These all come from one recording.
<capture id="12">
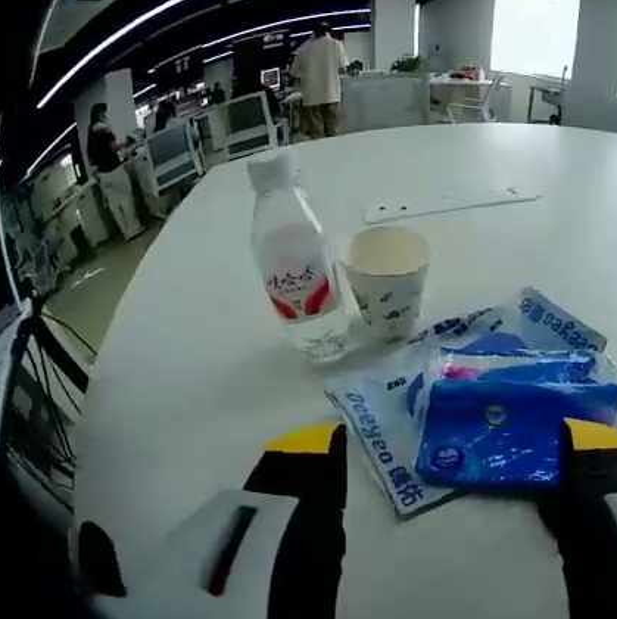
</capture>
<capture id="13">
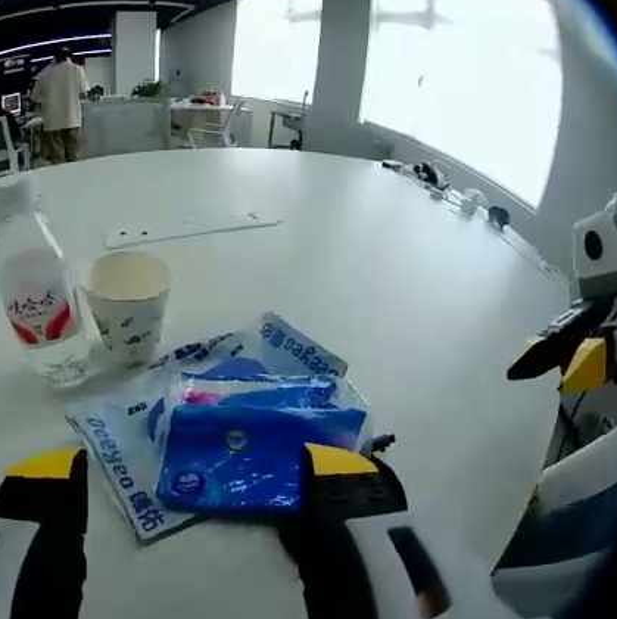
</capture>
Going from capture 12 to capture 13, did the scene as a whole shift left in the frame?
Yes.
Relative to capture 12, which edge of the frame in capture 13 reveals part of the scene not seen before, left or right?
Right.
